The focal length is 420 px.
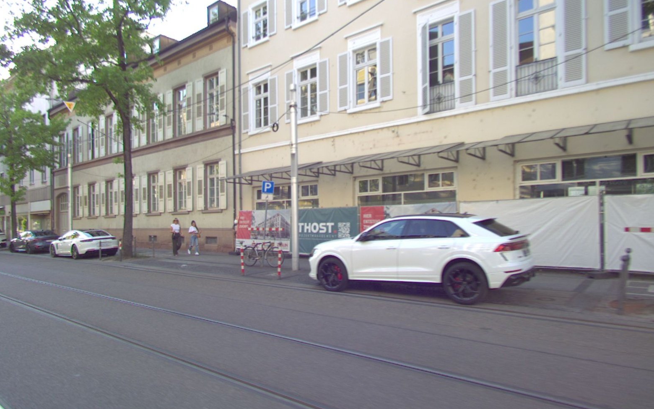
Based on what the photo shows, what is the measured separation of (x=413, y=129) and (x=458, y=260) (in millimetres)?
7194

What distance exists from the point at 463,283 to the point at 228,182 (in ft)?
47.6

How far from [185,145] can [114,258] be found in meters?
7.18

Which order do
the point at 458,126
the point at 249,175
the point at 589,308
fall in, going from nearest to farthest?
the point at 589,308
the point at 458,126
the point at 249,175

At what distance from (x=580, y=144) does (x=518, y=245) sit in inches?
214

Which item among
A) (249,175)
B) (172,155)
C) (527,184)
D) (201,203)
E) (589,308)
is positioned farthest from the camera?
(172,155)

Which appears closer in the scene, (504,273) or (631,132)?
(504,273)

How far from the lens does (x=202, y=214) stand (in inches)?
851

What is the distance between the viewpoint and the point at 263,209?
2026 centimetres

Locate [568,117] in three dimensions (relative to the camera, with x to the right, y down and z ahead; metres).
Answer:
(6.51, -2.27, 12.04)

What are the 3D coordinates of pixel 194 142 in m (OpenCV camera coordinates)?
(-7.17, -3.24, 22.22)

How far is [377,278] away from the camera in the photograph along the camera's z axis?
9.08 meters

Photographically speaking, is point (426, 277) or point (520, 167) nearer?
point (426, 277)

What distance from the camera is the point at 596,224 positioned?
10.9 meters

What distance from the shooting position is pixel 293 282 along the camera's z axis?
37.1 feet

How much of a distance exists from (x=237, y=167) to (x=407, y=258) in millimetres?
13154

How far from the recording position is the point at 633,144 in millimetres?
11170

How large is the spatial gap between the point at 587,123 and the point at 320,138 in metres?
8.88

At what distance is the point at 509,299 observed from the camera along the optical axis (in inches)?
318

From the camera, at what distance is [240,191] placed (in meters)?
19.8

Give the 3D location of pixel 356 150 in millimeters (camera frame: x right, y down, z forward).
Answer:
(1065, -1975, 16028)

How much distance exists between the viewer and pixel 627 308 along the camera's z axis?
7560mm

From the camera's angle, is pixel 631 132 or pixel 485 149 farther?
pixel 485 149
